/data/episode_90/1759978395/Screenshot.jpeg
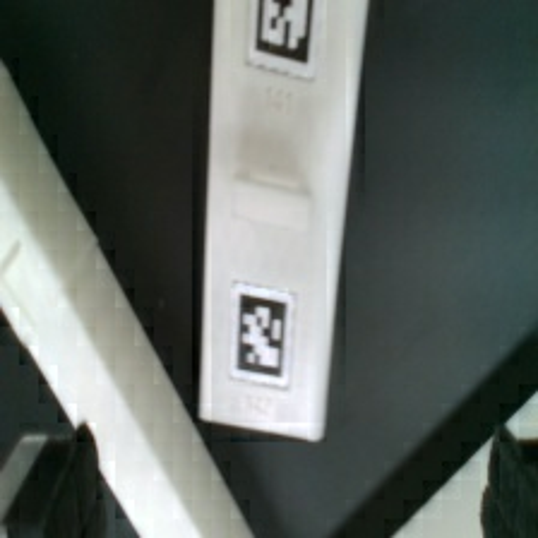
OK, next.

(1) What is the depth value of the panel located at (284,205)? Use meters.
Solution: 0.131 m
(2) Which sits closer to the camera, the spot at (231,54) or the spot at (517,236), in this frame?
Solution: The spot at (231,54)
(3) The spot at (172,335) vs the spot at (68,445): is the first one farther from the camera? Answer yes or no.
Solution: Yes
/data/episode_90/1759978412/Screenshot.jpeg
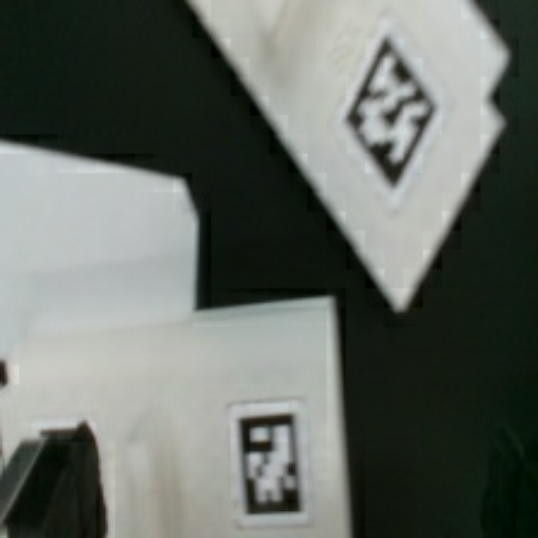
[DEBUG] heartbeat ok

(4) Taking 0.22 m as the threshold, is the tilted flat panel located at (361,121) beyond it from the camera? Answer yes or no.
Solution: No
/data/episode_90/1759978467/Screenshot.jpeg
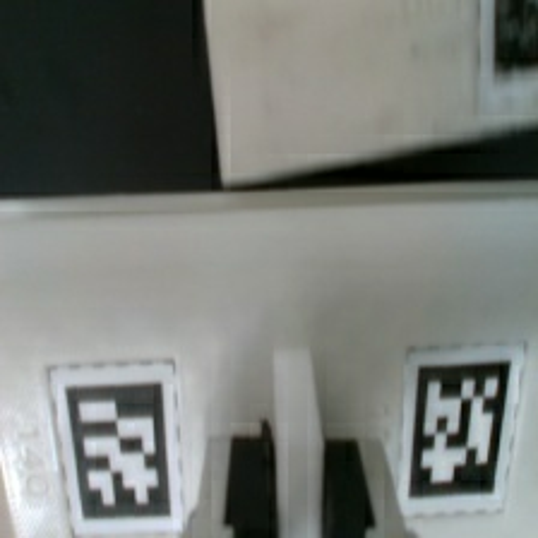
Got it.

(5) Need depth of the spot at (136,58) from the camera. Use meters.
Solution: 0.136 m
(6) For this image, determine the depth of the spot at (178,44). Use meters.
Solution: 0.133 m
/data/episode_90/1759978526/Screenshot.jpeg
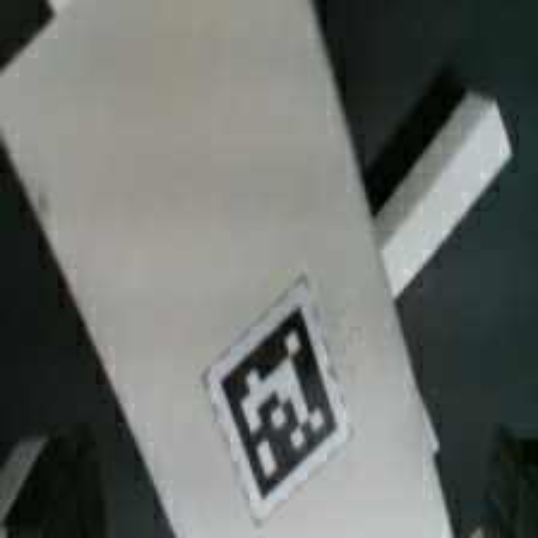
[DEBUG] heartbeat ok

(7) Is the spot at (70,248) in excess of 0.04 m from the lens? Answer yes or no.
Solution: Yes
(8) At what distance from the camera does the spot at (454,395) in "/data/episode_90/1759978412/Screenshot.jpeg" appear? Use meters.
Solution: 0.134 m
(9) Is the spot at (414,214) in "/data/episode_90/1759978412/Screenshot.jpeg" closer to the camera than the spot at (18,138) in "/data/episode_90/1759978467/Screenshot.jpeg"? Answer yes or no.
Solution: Yes
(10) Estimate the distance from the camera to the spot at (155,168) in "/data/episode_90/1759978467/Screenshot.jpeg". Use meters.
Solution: 0.142 m
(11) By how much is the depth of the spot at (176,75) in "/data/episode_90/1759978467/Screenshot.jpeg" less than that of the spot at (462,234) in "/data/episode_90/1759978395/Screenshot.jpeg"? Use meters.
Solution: 0.029 m
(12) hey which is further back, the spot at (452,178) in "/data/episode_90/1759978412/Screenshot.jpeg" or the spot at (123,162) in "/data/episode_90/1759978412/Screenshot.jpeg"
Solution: The spot at (123,162) in "/data/episode_90/1759978412/Screenshot.jpeg"
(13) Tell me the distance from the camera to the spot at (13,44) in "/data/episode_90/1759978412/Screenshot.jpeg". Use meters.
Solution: 0.145 m
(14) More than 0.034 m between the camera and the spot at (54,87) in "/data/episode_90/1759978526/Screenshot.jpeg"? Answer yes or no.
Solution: Yes
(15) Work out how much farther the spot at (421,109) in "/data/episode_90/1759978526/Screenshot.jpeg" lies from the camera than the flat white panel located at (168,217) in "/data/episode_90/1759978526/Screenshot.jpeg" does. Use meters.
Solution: 0.166 m
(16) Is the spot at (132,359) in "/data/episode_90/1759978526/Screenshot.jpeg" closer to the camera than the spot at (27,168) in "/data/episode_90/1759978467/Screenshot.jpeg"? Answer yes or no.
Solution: Yes
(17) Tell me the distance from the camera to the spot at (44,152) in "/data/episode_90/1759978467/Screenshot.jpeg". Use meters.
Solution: 0.147 m
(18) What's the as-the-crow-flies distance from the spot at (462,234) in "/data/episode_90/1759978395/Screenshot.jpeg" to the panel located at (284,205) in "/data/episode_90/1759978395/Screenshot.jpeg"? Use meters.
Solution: 0.084 m
